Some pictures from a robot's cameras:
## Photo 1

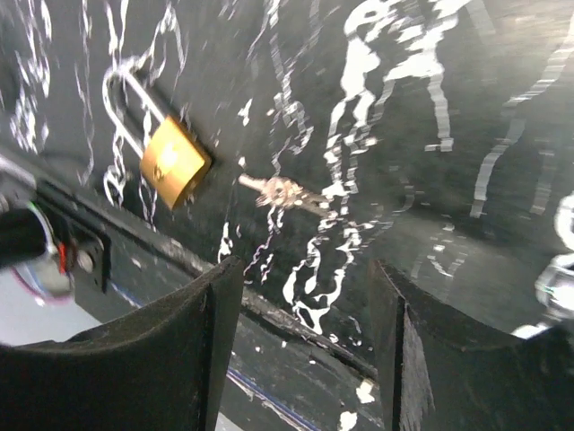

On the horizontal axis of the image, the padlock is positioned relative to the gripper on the left.
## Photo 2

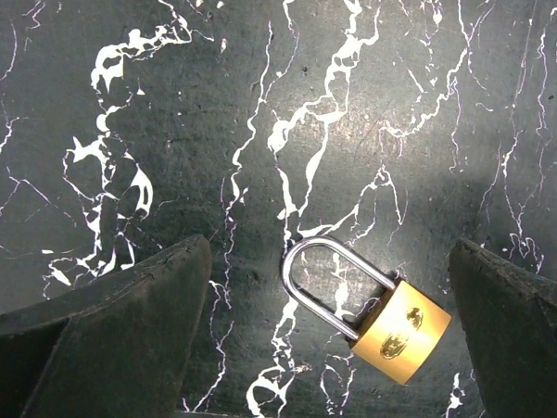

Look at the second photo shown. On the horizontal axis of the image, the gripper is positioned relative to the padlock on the left.
